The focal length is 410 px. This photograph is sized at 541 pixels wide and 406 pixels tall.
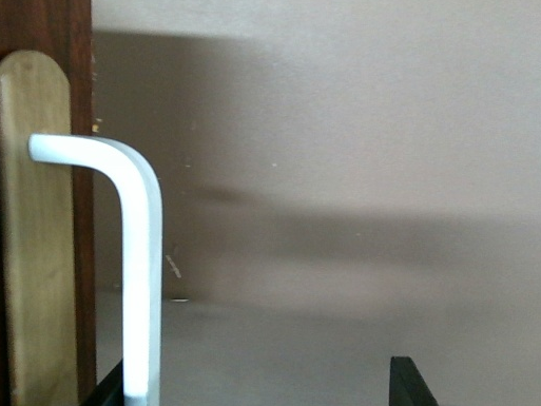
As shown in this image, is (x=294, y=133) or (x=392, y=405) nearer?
(x=392, y=405)

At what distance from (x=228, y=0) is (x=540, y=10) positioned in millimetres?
181

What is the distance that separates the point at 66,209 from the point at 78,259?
22 millimetres

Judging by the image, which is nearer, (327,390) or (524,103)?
(524,103)

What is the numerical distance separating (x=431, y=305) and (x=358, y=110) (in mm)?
137

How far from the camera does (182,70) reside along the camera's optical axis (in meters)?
0.254

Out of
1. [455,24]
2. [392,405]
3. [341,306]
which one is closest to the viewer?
[392,405]

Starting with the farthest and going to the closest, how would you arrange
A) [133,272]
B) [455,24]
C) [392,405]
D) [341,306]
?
[341,306] > [455,24] > [392,405] > [133,272]

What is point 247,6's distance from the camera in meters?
0.243

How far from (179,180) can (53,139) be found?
0.486 feet

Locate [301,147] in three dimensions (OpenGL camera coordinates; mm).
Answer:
(19, 35, -255)

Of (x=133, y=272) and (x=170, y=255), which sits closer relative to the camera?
(x=133, y=272)

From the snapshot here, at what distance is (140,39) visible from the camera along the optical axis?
25.3 cm

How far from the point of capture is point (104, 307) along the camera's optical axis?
11.31 inches

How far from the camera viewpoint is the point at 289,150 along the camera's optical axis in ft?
0.841

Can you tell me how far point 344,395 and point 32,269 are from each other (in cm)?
23.1

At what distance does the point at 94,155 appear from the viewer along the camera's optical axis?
0.115 meters

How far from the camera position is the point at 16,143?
118 millimetres

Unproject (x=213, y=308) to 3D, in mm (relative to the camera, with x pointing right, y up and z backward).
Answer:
(-39, -72, -280)

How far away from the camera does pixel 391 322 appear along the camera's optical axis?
0.269m

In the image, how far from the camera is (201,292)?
279 mm

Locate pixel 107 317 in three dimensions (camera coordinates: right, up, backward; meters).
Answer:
(-0.113, -0.080, -0.289)

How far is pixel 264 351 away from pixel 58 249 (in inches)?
7.25
